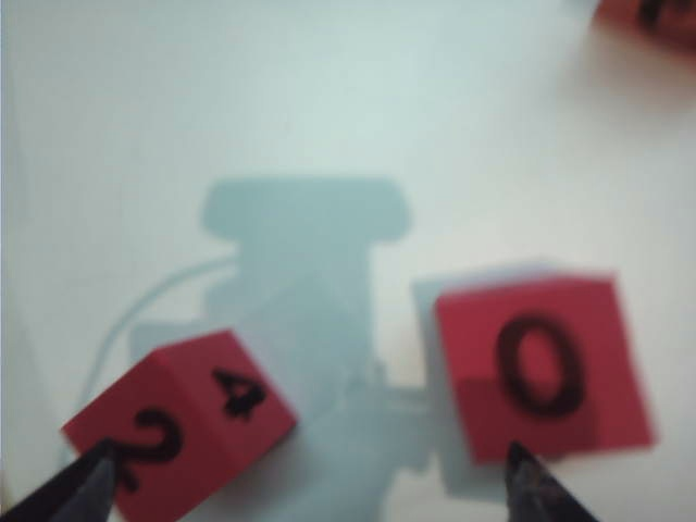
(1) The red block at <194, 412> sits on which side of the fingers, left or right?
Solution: left
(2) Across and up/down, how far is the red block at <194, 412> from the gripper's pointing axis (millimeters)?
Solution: left by 45; down by 42
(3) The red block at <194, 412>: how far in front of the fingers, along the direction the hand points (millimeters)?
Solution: 53
